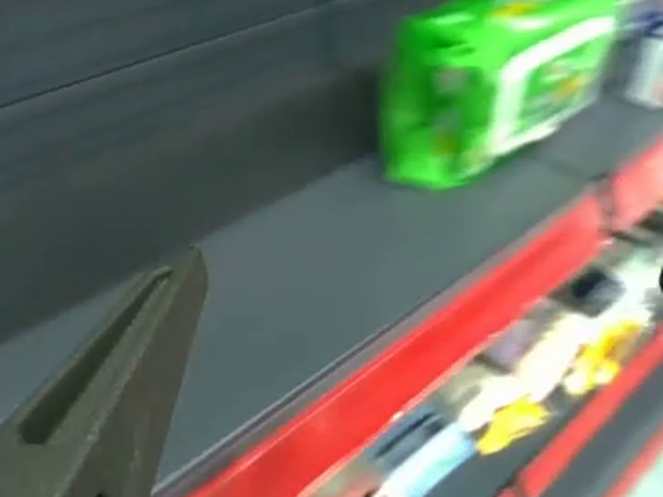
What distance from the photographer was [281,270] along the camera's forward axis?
377mm

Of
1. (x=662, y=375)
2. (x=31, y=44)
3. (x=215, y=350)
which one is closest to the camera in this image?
(x=215, y=350)

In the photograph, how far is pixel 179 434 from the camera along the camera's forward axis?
0.947 feet

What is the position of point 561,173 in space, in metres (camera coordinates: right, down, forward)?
(0.166, -0.053, 0.419)

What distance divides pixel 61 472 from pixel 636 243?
96.6cm

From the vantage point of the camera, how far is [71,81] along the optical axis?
1.610ft

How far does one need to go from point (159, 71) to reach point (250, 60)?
8.8 centimetres

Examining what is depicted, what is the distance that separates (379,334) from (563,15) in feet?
0.809

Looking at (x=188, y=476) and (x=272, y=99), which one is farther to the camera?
(x=272, y=99)

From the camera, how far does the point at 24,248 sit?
0.433 m

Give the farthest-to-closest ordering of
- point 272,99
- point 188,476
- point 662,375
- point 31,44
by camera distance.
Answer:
1. point 662,375
2. point 272,99
3. point 31,44
4. point 188,476

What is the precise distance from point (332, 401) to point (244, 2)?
1.278 ft

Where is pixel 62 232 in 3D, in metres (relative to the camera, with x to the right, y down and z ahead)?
(-0.185, -0.010, 0.443)

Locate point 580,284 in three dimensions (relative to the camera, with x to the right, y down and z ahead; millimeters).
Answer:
(336, 49, 774)

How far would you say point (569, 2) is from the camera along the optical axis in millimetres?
402

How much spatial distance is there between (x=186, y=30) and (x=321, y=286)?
11.34 inches

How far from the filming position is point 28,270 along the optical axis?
0.413 metres

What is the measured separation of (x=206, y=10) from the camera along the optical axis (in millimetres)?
533

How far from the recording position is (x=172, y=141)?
53.4 centimetres

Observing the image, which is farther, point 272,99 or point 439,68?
point 272,99

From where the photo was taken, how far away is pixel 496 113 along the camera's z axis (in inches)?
15.20

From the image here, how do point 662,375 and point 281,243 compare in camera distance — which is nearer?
point 281,243

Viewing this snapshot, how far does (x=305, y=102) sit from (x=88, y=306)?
0.929ft
